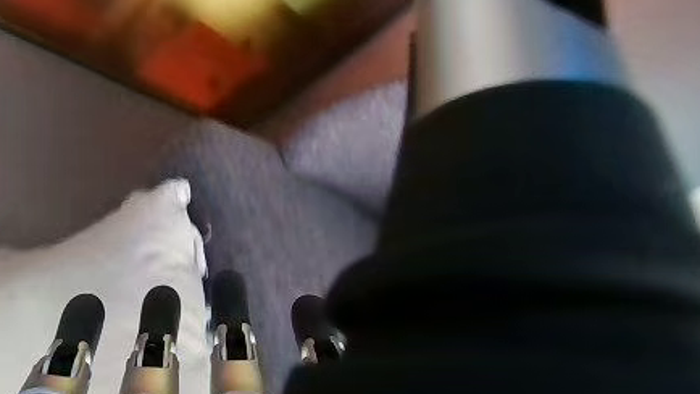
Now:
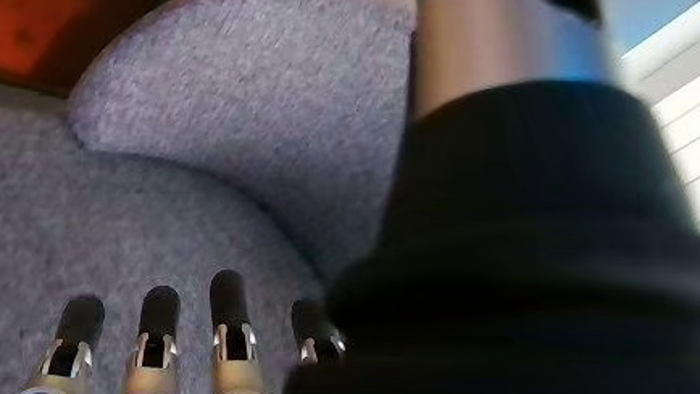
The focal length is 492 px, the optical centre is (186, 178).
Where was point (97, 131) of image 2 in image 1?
[300, 160]
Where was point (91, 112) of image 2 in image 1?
[299, 146]
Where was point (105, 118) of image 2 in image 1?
[308, 152]
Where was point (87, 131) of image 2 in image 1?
[293, 159]
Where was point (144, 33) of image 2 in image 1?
[349, 98]
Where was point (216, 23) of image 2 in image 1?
[398, 99]
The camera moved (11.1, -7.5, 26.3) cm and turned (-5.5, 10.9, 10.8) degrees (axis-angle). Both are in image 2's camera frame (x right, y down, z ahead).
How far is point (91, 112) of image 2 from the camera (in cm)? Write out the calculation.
Match in image 1: (299, 146)
Lens distortion: small
Without the rotation = (299, 146) rotated by (5.5, -10.9, -10.8) degrees = (192, 88)
Shift in x = 192 - 91 = 101 px
Pixels from centre = 192 - 186 = 6 px
Depth = (focal length * move right - pixels from centre * move ahead) / shift = (492 * 11.1 - 6 * 26.3) / 101 = (5461.2 - 157.8) / 101 = 5303.4 / 101 = 52.5 cm
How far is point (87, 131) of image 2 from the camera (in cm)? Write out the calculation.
Match in image 1: (293, 159)
Lens distortion: small
Without the rotation = (293, 159) rotated by (5.5, -10.9, -10.8) degrees = (189, 102)
Shift in x = 189 - 87 = 102 px
Pixels from centre = 189 - 186 = 3 px
Depth = (focal length * move right - pixels from centre * move ahead) / shift = (492 * 11.1 - 3 * 26.3) / 102 = (5461.2 - 78.9) / 102 = 5382.3 / 102 = 52.8 cm
